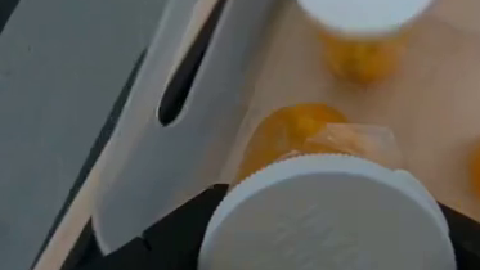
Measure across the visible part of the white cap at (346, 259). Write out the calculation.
Physical size ≈ 4.2 cm
Opposite edges: (198, 259), (454, 259)
Size in pixels = 454 − 198 = 256 px
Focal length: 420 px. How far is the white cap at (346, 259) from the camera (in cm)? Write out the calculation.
Depth = focal length × physical size / size in pixels = 420 × 4.2 / 256 = 6.9 cm
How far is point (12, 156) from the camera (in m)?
1.20
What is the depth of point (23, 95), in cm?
120.7
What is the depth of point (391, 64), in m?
0.17
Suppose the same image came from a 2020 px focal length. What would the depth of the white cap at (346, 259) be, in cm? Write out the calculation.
Depth = focal length × physical size / size in pixels = 2020 × 4.2 / 256 = 33.1 cm
